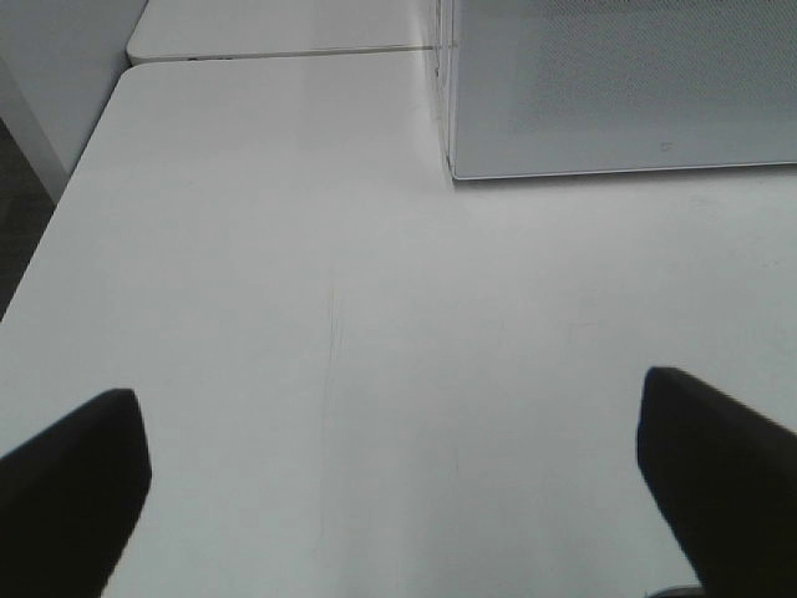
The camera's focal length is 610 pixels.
Tell me whether the white box-shaped microwave oven at (x=554, y=86) sits left of the fingers.
Answer: No
Give the along-axis distance from the fingertip plane to the white box-shaped microwave oven at (x=554, y=86).
Answer: Still 37.3 centimetres.
